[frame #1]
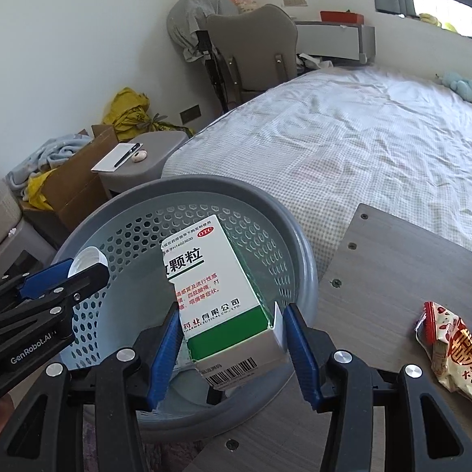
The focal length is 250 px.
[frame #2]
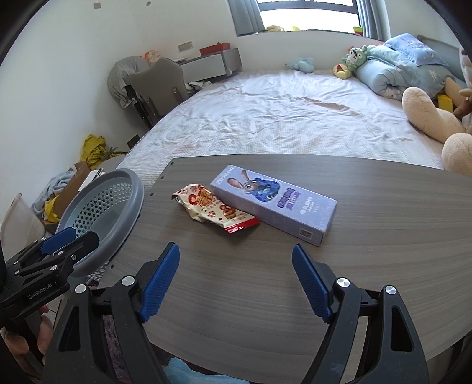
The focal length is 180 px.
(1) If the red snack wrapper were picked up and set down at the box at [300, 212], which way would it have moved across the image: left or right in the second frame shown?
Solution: right
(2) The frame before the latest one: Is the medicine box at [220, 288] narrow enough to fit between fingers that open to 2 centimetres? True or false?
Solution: false
